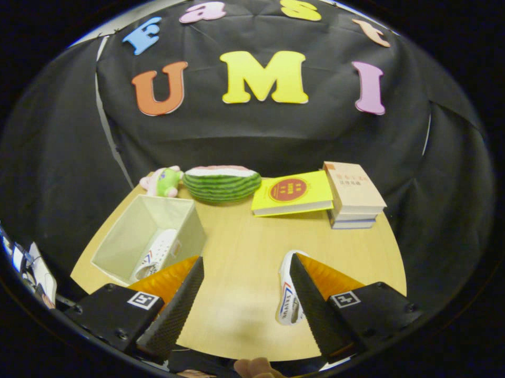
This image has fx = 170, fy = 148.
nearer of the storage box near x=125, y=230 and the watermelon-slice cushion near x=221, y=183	storage box
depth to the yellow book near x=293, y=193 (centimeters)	54.4
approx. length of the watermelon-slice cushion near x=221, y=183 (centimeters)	27.7
